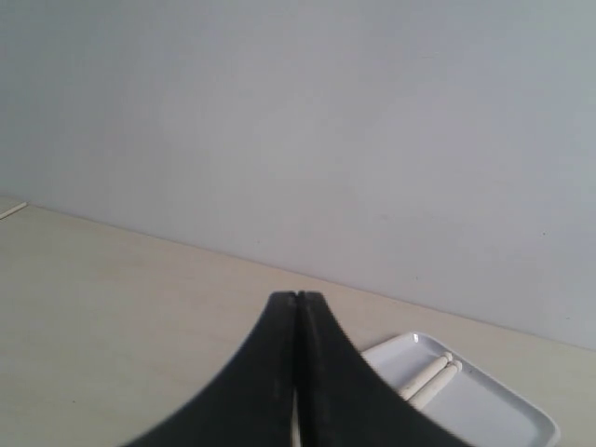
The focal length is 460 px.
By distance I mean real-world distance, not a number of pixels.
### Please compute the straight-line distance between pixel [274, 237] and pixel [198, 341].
23.9 centimeters

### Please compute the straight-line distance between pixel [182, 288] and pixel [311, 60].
34.3 centimeters

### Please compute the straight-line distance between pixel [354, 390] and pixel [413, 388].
48.9 centimeters

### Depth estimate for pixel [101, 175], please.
68.1 centimeters

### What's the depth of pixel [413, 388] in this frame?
51.3 centimeters

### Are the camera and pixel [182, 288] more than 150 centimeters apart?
no

